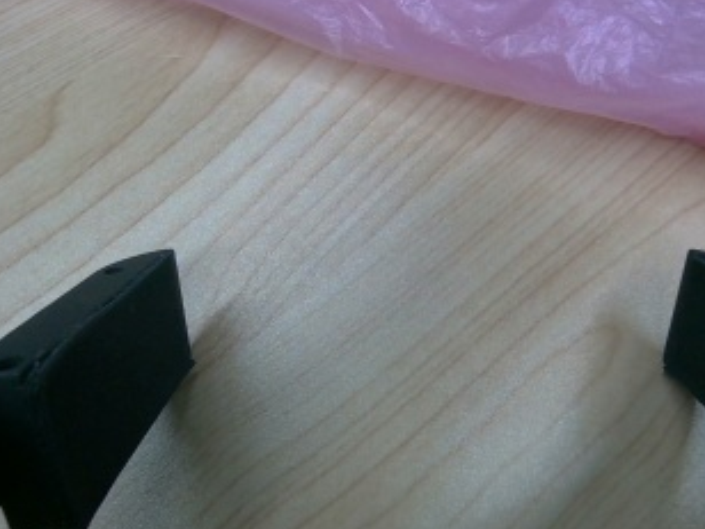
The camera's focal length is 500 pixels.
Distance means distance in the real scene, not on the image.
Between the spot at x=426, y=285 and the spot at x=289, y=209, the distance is 35 millimeters.
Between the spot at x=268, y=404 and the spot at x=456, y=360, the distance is 37 millimeters.
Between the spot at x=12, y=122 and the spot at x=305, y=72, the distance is 73 millimeters.
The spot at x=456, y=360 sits 95 millimeters from the camera.
